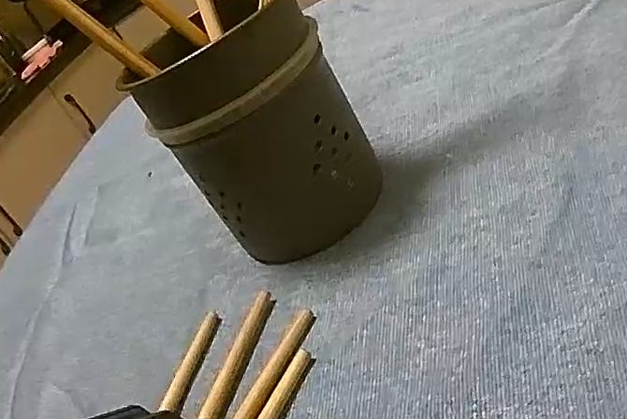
How wide is the dark round holder at (x=251, y=112), for grasping purposes in meters?
approximately 0.07 m
What's the camera depth reading for the dark round holder at (x=251, y=112) in meters?
approximately 0.19 m
